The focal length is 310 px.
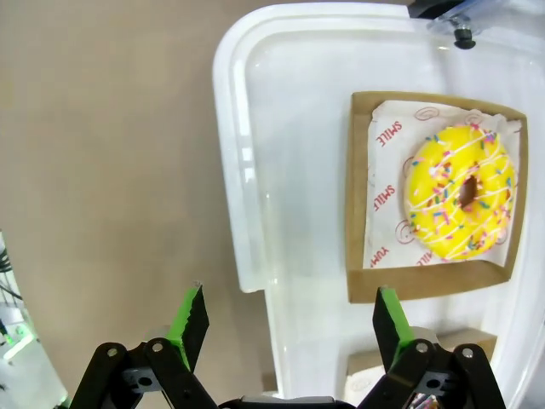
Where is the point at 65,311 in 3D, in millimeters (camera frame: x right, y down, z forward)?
(-195, 94, 236)

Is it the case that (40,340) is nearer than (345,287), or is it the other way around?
(345,287)

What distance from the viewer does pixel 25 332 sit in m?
0.379

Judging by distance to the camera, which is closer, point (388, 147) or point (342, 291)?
point (388, 147)

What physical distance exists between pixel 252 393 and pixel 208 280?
12.2 cm

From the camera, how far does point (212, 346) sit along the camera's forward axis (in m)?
0.239

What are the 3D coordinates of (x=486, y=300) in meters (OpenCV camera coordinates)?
(0.191, 0.079, 0.224)

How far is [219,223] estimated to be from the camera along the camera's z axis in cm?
21.5

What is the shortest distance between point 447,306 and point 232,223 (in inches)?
7.43

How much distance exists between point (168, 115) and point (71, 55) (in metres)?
0.105

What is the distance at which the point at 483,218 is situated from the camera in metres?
0.176

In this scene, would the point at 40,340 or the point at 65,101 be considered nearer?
the point at 65,101

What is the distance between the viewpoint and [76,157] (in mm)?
204

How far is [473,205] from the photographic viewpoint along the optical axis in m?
0.178

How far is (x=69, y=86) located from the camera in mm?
191

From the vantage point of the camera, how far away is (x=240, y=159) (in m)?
0.181

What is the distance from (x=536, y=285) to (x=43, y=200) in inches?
18.50
